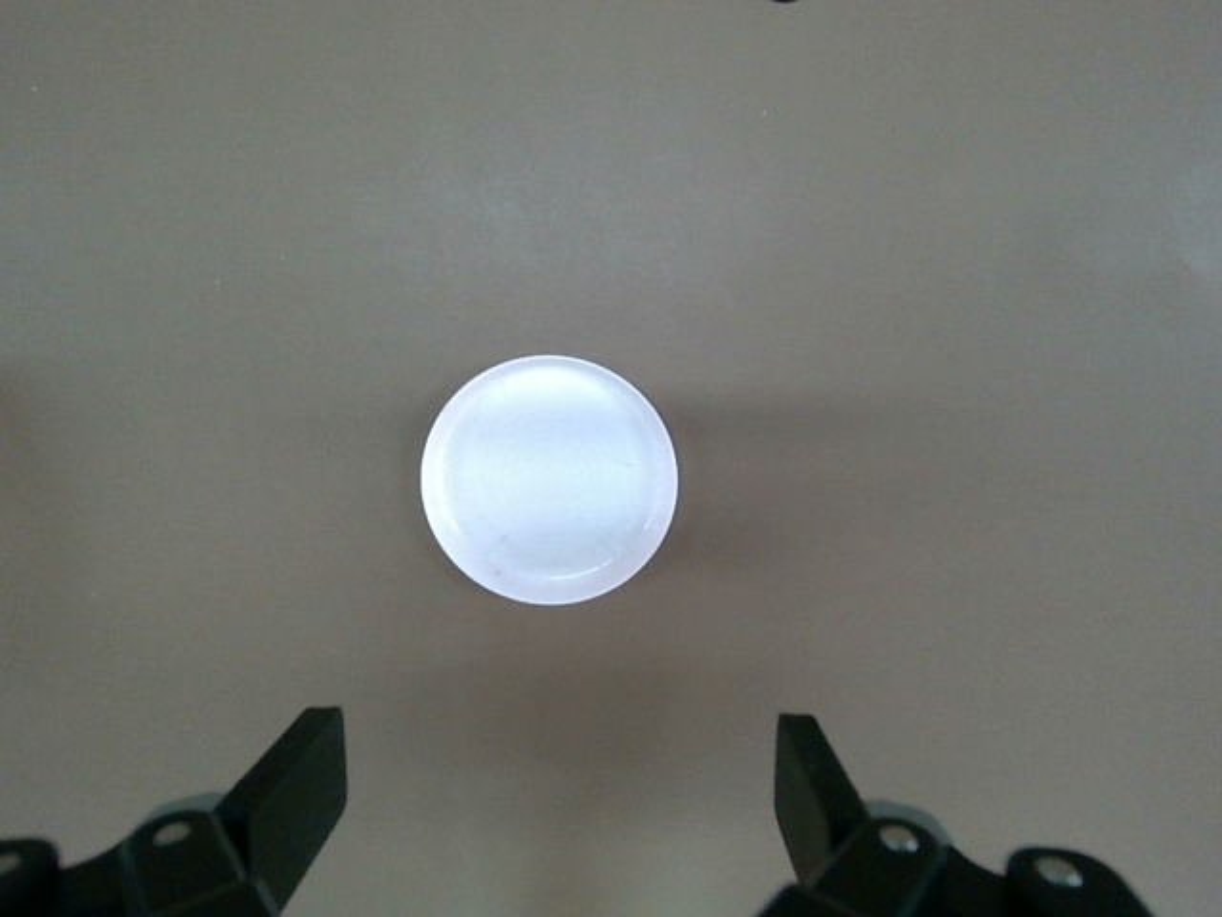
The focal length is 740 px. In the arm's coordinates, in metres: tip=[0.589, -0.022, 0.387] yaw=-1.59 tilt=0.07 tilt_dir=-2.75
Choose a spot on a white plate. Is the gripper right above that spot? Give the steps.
White plate: at (548, 469)
Spot straight below the gripper: (581, 449)
Offset right in the image ≈ -0.025 m
Offset up in the image ≈ -0.014 m
Image right, in the arm's axes = (cos(yaw), sin(yaw)) = (cos(-1.59), sin(-1.59)) = (-0.019, -1.000)
Image up, in the arm's axes = (-sin(yaw), cos(yaw)) = (1.000, -0.019)
Move = offset right * image right + offset up * image up = -0.025 * (-0.019, -1.000) + (-0.014) * (1.000, -0.019) = (-0.014, 0.025) m
New position = tip + move = (0.589, -0.022) + (-0.014, 0.025) = (0.575, 0.003) m
Length of the move = sqrt((-0.014)^2 + 0.025^2) = 0.029 m
Lined up (within 0.02 m)? 0.029 >= 0.02, so no
